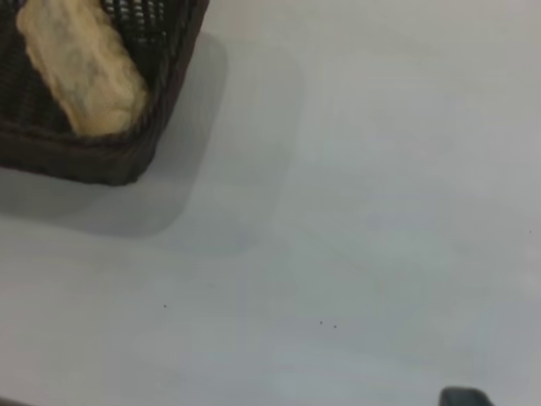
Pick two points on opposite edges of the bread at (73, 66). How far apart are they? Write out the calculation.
Real span ≈ 6.4 cm
Opposite edges: (45, 84), (121, 39)
Span in the image = √((121 - 45)² + (84 - 39)²) = 88 px
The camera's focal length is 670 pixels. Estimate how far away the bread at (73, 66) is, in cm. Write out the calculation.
Distance = focal length × real span / span in the image = 670 × 6.4 / 88 = 48.7 cm
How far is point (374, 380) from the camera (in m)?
0.435
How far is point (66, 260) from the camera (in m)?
0.461
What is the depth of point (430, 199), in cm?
49.7
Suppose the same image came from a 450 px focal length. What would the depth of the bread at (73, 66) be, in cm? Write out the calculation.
Distance = focal length × real span / span in the image = 450 × 6.4 / 88 = 32.7 cm
